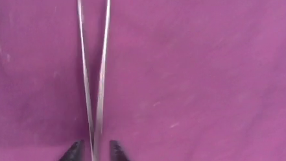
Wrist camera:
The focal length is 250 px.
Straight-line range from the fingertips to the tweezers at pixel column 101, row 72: 4.1 cm.
